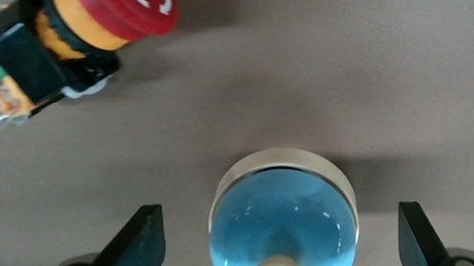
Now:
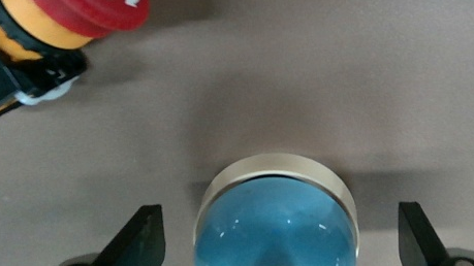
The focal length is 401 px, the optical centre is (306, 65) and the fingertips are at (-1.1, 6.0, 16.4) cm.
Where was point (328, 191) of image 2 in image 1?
[332, 182]
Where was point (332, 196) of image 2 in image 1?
[334, 187]
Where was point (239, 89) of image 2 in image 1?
[253, 89]
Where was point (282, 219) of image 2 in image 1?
[290, 206]
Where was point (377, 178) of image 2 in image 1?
[376, 172]
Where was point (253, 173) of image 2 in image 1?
[264, 165]
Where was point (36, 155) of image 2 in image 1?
[70, 144]
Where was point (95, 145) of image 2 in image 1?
[123, 137]
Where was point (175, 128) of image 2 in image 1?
[194, 123]
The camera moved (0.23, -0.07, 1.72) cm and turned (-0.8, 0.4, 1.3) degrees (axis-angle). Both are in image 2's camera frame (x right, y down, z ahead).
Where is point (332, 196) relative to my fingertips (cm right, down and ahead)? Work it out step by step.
Same point in image 1: (334, 187)
Lens distortion: small
With the camera's turn undone = (334, 187) rotated by (0.8, -0.4, -1.3) degrees = (334, 180)
Parallax in y = 180 - 196 = -16 px
Pixels from centre = 180 - 65 = 115 px
Depth = (focal length * move down - pixels from centre * move ahead) / parallax = (401 * (-0.07) - 115 * 1.72) / (-16) = (-28.07 - 197.8) / (-16) = -225.87 / (-16) = 14.1 cm
Right of the camera = (x - centre x) * depth / focal length = (332 - 306) * 14.1 / 401 = 0.9 cm
Down from the camera = (y - centre y) * depth / focal length = (196 - 65) * 14.1 / 401 = 4.6 cm
Offset = (right, down, depth) - fingertips = (0.9, 4.6, 14.1) - (-1.1, 6.0, 16.4) = (2.0, -1.4, -2.3) cm
Between the fingers? maybe
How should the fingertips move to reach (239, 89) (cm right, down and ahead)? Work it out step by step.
Same point in image 1: (253, 89)
Lens distortion: small
With the camera's turn undone = (253, 89) rotated by (0.8, -0.4, -1.3) degrees = (251, 85)
Parallax in x = 251 - 239 = 12 px
Pixels from centre = 251 - 306 = -55 px
Depth = (focal length * move right - pixels from centre * move ahead) / parallax = (401 * 0.23 - (-55) * 1.72) / 12 = (92.23 - (-94.6)) / 12 = 186.83 / 12 = 15.6 cm
Right of the camera = (x - centre x) * depth / focal length = (239 - 306) * 15.6 / 401 = -2.6 cm
Down from the camera = (y - centre y) * depth / focal length = (89 - 65) * 15.6 / 401 = 0.9 cm
Offset = (right, down, depth) - fingertips = (-2.6, 0.9, 15.6) - (-1.1, 6.0, 16.4) = (-1.5, -5.1, -0.8) cm
Between the fingers? no
